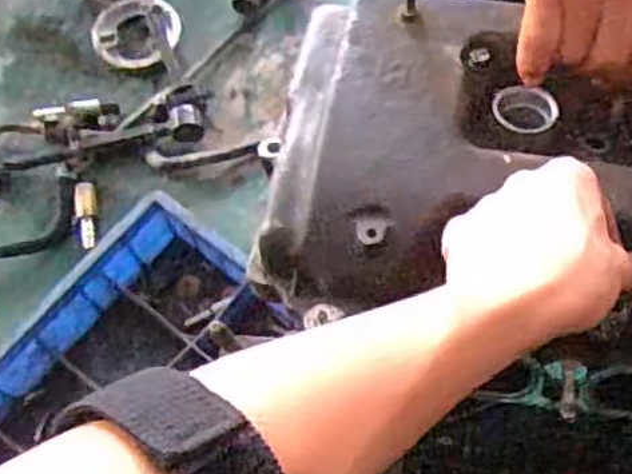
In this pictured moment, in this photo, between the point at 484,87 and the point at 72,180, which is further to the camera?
the point at 72,180

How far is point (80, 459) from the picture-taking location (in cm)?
18.6

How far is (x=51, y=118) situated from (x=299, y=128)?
31.43 inches

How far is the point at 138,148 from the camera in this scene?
1.162m

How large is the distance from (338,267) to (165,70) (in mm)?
842

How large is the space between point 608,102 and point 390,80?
0.410ft

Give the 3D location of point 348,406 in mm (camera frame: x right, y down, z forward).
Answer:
(9, 45, 215)

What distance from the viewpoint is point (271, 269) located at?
44.6 centimetres

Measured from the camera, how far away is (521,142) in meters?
0.449

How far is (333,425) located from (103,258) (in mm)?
854

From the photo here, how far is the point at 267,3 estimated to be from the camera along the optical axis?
1212 millimetres

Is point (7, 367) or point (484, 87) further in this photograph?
point (7, 367)

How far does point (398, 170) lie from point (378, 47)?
0.074m

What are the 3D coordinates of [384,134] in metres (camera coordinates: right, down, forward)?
(0.036, -0.053, 0.425)

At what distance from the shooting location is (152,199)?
40.64 inches

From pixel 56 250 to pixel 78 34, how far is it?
1.074 ft

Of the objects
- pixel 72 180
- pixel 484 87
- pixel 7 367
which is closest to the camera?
pixel 484 87

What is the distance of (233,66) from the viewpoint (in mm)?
1182

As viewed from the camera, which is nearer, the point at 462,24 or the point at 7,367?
the point at 462,24

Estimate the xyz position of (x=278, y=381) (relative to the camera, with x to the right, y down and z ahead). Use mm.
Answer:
(-9, 37, 211)

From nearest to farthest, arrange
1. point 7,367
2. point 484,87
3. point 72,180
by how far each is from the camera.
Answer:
1. point 484,87
2. point 7,367
3. point 72,180

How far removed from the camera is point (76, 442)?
19.1 cm

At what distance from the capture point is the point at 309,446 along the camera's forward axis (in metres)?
0.201
